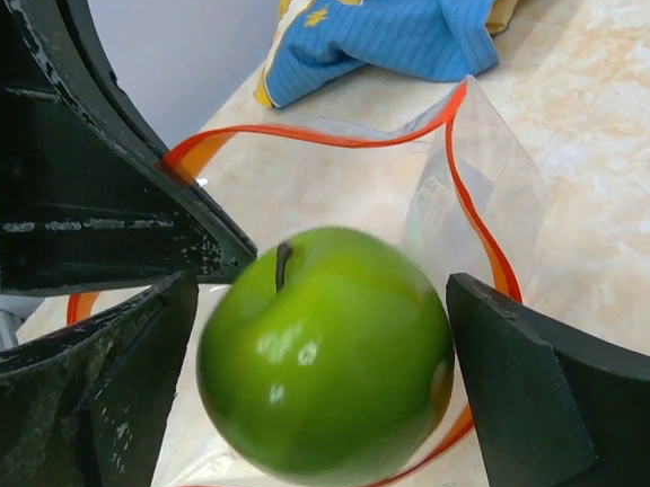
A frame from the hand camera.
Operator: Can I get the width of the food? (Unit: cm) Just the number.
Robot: 7.2
